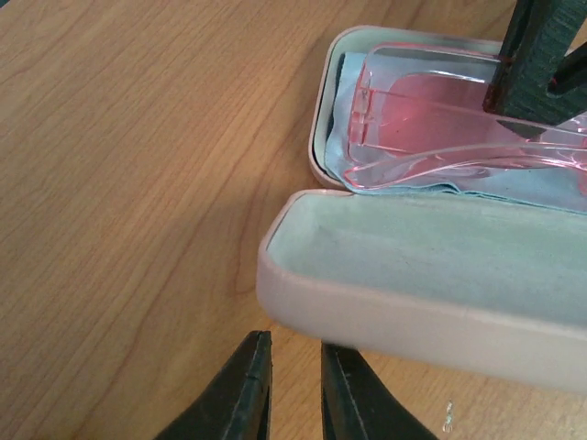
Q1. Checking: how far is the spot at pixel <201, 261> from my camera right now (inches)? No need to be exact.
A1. 6

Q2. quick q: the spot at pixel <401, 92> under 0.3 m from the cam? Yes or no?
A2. yes

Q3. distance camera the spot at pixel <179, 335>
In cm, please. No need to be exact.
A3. 14

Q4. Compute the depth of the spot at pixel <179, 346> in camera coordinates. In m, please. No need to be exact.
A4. 0.14

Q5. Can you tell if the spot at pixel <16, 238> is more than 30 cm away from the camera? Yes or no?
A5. no

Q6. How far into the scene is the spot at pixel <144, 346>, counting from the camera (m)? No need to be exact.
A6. 0.14

